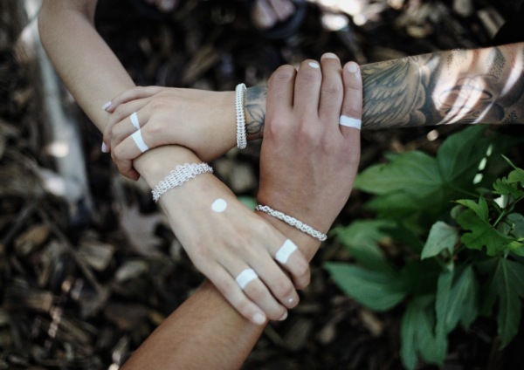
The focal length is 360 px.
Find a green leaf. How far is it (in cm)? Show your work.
Position in the image: (367, 285)
Edges: (324, 267), (401, 299)
Size in the image = sqrt((401 - 324)**2 + (299 - 267)**2) = 83 px
True size ~ 9.0 cm
Distance from the camera = focal length * true size / size in the image = 360 * 9.0 / 83 = 39.0 cm
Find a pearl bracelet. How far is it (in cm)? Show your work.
Position in the image: (293, 222)
Edges: (258, 205), (327, 238)
Size in the image = sqrt((327 - 258)**2 + (238 - 205)**2) = 76 px
True size ~ 6.3 cm
Distance from the camera = focal length * true size / size in the image = 360 * 6.3 / 76 = 29.8 cm
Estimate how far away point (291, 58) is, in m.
0.551
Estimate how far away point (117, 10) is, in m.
0.548
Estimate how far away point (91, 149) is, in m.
0.526
